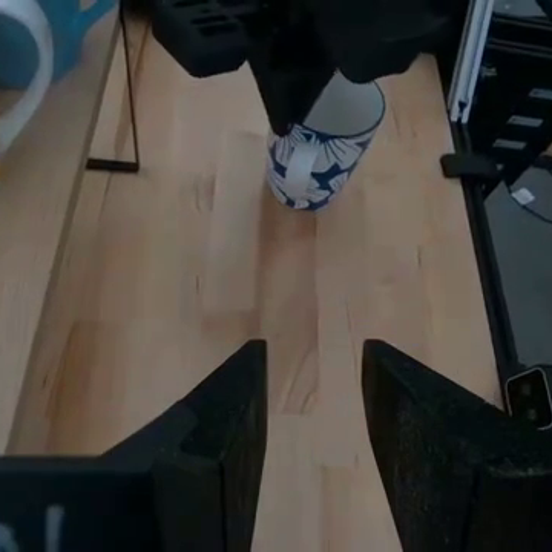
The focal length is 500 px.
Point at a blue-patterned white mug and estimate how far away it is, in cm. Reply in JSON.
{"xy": [316, 154], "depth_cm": 37.6}
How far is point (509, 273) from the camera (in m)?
1.50
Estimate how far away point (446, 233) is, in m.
0.47
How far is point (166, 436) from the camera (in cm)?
6.5
